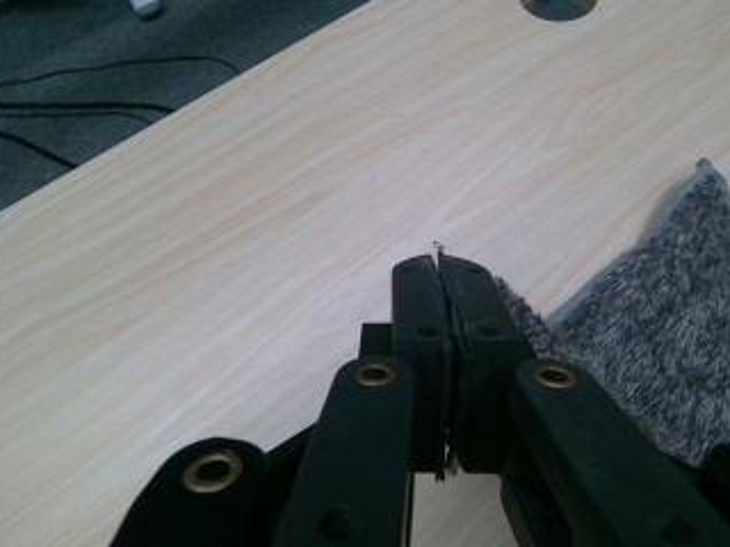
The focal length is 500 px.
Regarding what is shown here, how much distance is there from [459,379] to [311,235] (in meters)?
0.188

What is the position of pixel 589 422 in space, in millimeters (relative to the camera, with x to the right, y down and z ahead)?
(30, 20, 64)

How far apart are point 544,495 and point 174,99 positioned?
136.3 centimetres

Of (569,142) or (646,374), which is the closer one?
(646,374)

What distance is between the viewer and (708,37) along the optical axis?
28.9 centimetres

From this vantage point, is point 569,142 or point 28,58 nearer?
point 569,142

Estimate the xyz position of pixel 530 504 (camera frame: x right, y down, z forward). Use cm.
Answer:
(2.5, 3.4, 7.2)

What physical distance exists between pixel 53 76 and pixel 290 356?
1.473 meters

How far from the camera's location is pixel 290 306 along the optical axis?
247 millimetres

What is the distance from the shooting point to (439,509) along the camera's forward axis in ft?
0.647

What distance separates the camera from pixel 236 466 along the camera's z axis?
6.2 centimetres

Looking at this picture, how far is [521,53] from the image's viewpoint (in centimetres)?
30.3

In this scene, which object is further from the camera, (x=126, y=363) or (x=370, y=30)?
(x=370, y=30)

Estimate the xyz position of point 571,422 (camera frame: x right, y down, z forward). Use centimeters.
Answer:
(2.7, 2.0, 6.4)

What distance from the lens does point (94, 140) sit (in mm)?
1225

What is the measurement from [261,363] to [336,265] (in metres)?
0.060

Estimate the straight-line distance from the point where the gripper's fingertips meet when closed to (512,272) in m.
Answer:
0.138

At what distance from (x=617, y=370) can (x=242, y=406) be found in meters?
0.167

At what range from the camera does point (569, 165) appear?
0.261 meters

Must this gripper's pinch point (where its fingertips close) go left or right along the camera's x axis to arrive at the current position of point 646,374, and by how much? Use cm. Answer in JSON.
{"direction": "right", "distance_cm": 10.6}

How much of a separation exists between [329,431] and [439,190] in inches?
8.54

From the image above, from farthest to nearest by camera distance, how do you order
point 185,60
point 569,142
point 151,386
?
1. point 185,60
2. point 569,142
3. point 151,386

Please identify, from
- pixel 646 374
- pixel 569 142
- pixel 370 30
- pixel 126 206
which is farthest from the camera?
pixel 370 30

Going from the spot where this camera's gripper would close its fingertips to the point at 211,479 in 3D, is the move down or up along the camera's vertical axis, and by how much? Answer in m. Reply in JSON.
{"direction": "down", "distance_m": 0.017}

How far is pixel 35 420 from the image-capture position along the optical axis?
240mm

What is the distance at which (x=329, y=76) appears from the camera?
0.316 m

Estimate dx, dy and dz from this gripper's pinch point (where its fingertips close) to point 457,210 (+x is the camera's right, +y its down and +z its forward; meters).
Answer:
(0.032, -0.041, 0.146)
